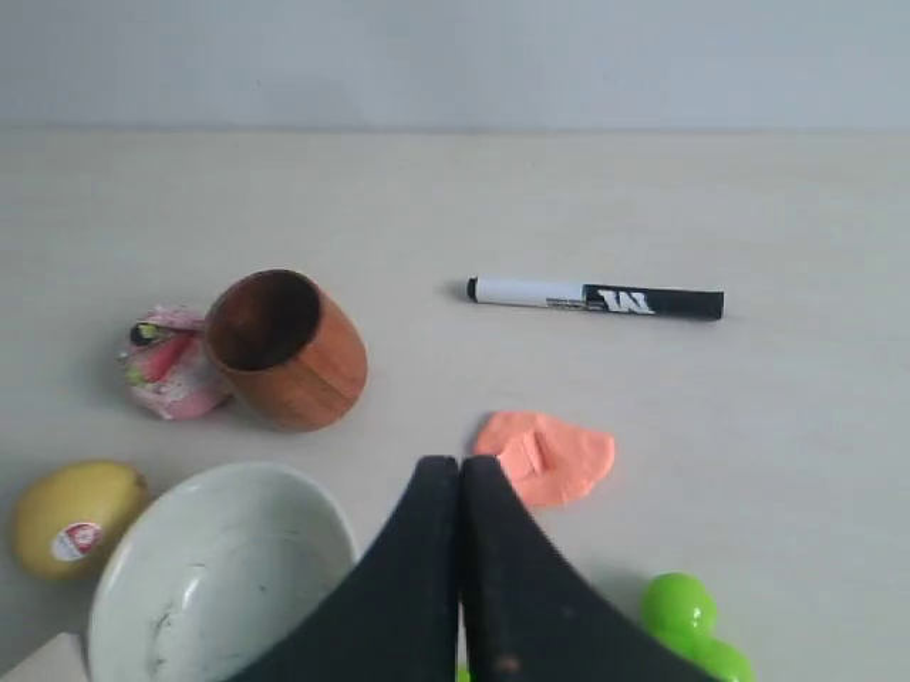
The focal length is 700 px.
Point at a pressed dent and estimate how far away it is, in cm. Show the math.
Position in the image: (548, 455)
Edges: (474, 441), (600, 480)
Apparent size = √((600 - 474)² + (480 - 441)²) = 132 px
Actual size ≈ 7.1 cm
Distance from the camera = focal length × actual size / apparent size = 700 × 7.1 / 132 = 37.7 cm
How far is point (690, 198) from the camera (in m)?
0.444
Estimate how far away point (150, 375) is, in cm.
40.1
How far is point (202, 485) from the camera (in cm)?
35.1
